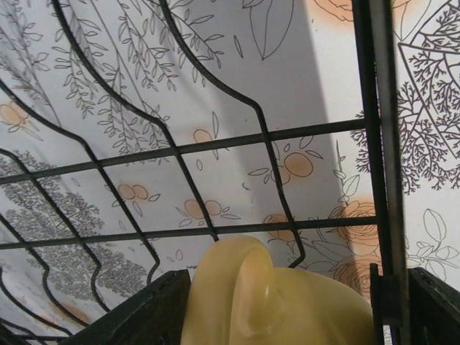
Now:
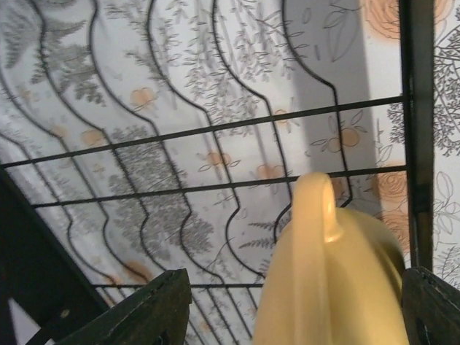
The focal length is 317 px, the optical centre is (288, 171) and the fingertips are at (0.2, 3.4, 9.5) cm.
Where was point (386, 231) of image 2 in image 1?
[353, 294]
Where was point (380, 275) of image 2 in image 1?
out of view
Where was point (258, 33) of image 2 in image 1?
[148, 20]
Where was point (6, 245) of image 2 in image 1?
out of view
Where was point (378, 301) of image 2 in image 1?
out of view
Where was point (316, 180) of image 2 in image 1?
[237, 251]
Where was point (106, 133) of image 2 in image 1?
out of view
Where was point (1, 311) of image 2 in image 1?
out of view
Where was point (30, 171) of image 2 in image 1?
out of view
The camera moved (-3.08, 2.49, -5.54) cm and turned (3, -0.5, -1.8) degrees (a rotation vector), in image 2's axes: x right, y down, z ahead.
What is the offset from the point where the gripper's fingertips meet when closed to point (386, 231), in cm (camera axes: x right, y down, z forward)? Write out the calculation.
Match in image 1: (353, 294)
Lens distortion: small
With the camera's turn undone = (353, 294) rotated by (-3, 0.5, 1.8) degrees = (353, 316)
Parallax in y = 316 − 231 = 85 px
Pixels from centre = 316 − 171 = 145 px
Depth = (focal length × move down − pixels from centre × move ahead) / parallax = (317 × 2.49 − 145 × (-5.54)) / 85 = (789.33 − (-803.3)) / 85 = 1592.63 / 85 = 18.7 cm
Right of the camera = (x − centre x) × depth / focal length = (386 − 288) × 18.7 / 317 = 5.8 cm
Down from the camera = (y − centre y) × depth / focal length = (231 − 171) × 18.7 / 317 = 3.5 cm
From the fingertips = (right, down, depth) − fingertips = (5.8, 3.5, 18.7) − (0.2, 3.4, 9.5) = (5.6, 0.1, 9.2) cm
Between the fingers? no
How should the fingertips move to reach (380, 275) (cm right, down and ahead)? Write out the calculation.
Match in image 1: out of view, so can't triangulate
Estimated depth ≈ 14.2 cm
Right of the camera = (x − centre x) × depth / focal length = (380 − 288) × 14.2 / 317 = 4.1 cm
Down from the camera = (y − centre y) × depth / focal length = (275 − 171) × 14.2 / 317 = 4.7 cm
From the fingertips = (right, down, depth) − fingertips = (4.1, 4.7, 14.2) − (0.2, 3.4, 9.5) = (3.9, 1.3, 4.7) cm
Between the fingers? no
